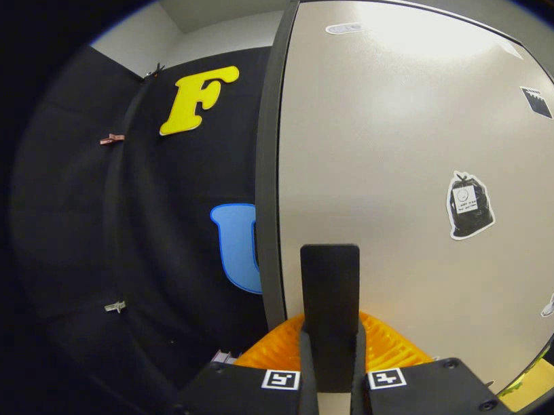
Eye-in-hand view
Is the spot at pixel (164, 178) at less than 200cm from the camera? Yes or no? yes
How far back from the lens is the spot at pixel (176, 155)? 69cm
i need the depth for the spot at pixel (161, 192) 69cm
